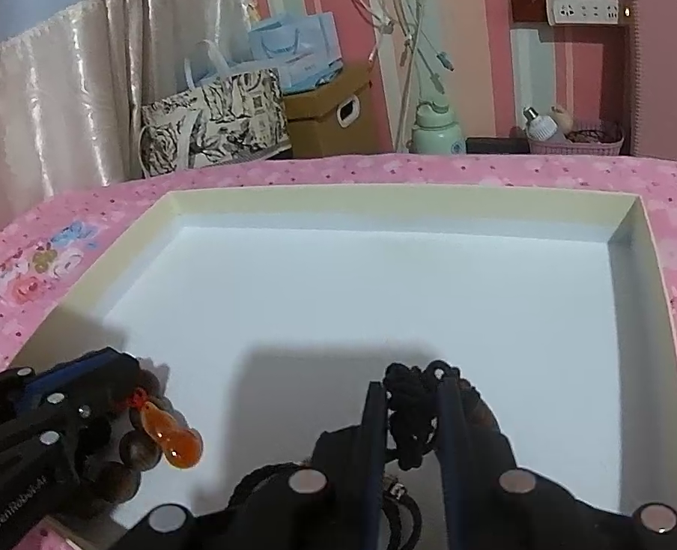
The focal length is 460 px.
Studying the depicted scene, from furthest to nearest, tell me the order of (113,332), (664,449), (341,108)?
1. (341,108)
2. (113,332)
3. (664,449)

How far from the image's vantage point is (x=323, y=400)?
202 mm

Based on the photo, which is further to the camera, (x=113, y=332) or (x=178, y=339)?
(x=113, y=332)

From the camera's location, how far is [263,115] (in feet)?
2.305

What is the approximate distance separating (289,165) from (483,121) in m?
0.695

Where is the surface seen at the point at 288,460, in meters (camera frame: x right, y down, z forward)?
(-0.022, 0.076, 0.181)

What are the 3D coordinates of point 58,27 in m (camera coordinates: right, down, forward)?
(-0.404, -0.333, 0.485)

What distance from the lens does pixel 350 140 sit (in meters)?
0.923

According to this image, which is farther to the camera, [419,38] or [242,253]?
[419,38]

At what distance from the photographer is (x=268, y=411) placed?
0.671 ft

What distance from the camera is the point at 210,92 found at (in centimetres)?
67.1

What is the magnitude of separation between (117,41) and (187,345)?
1.832 feet

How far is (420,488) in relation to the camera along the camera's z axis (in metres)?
0.157

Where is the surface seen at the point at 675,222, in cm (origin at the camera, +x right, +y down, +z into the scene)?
(20.2, -3.2, 22.4)

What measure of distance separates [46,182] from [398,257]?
601 mm

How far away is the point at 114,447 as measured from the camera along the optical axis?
20.3 cm

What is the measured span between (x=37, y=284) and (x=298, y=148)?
0.559 m

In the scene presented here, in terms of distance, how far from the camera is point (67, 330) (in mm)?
266

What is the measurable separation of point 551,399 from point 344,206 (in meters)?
0.176

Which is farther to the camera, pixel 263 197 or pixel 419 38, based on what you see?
pixel 419 38

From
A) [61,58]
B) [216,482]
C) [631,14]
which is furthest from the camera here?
[631,14]

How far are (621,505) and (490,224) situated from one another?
6.85 inches

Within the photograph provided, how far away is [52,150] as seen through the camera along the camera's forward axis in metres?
0.572
